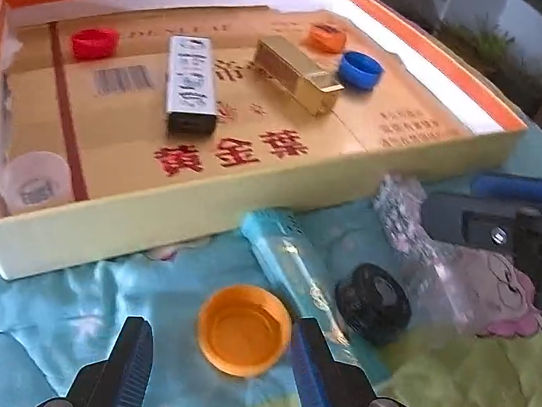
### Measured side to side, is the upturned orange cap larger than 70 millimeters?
no

